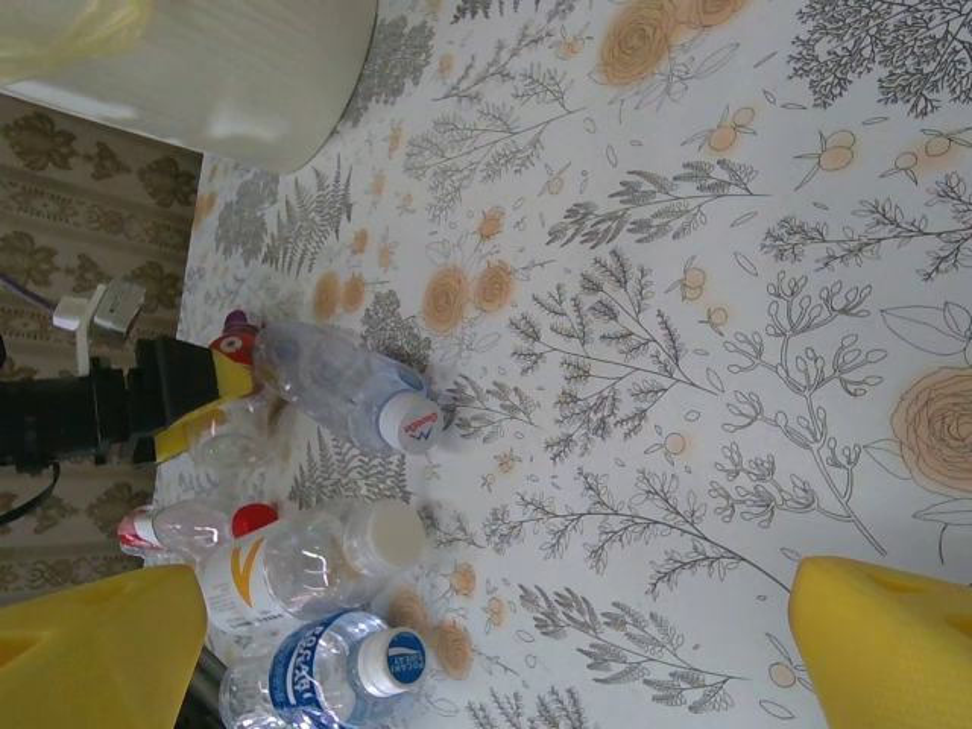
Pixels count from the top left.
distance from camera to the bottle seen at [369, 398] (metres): 0.329
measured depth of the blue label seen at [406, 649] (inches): 11.9
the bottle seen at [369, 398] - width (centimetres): 5.1
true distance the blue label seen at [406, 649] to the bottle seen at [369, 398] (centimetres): 13.2
